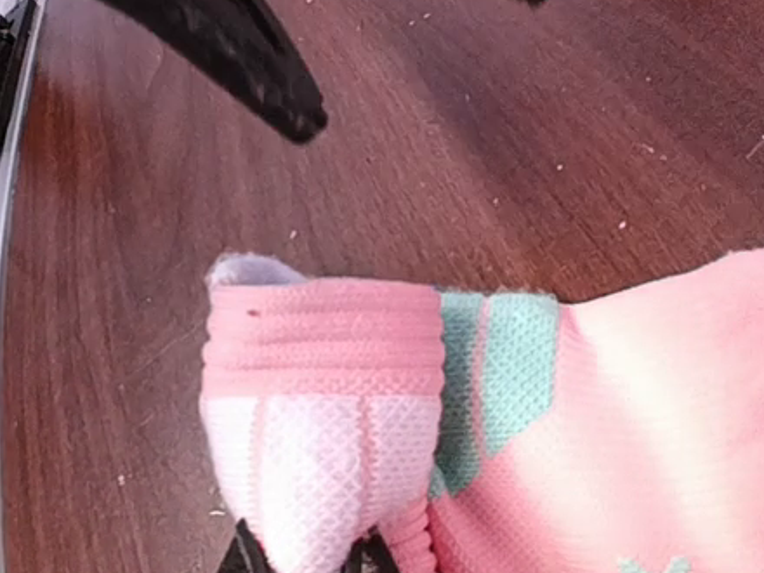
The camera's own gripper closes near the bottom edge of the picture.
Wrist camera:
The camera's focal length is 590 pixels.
Operator: Alignment to the pink patterned sock @ (617,480), two components please: lateral and vertical.
[A] 5.0 cm right, then 1.8 cm up
[B] 5.0 cm left, then 1.8 cm up
Robot: [A] 5.0 cm right, then 1.8 cm up
Operator: Depth of the pink patterned sock @ (617,480) from the viewer?
[A] 8.1 cm
[B] 17.0 cm
Robot: [A] 8.1 cm
